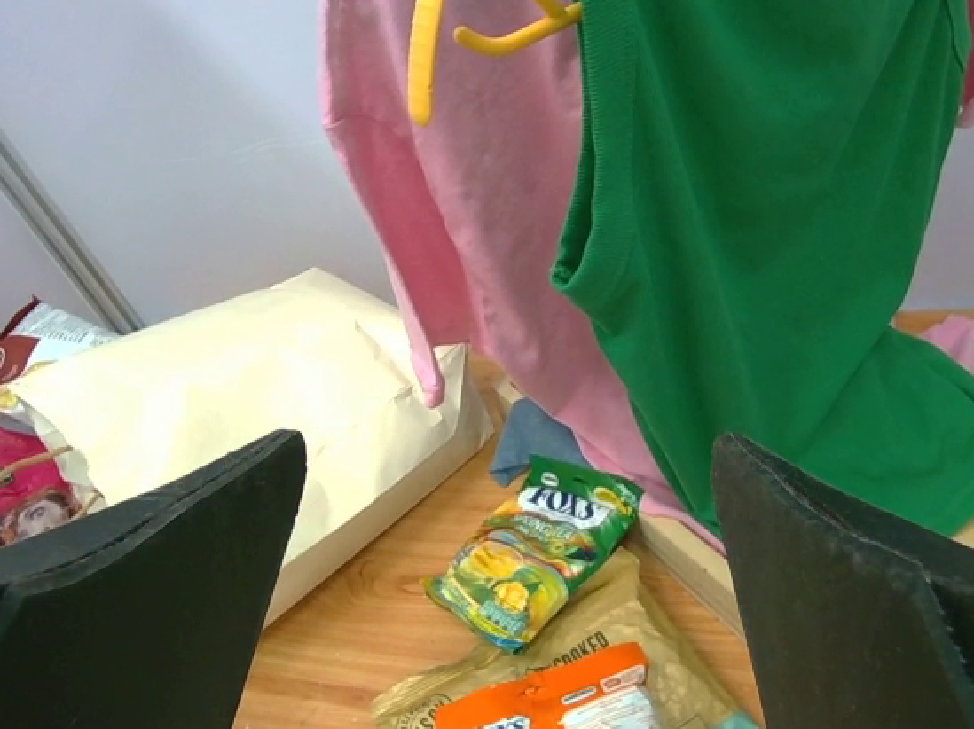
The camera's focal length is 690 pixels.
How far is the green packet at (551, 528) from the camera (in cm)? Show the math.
Real span: about 15.1 cm
Edges: (468, 623), (602, 472)
Apparent span = sqrt((602 - 468)^2 + (623 - 472)^2) = 202 px
Depth = focal length * real span / apparent span = 690 * 15.1 / 202 = 51.6 cm
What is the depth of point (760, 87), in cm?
31.5
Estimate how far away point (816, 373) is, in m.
0.45
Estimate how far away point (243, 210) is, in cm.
81.1
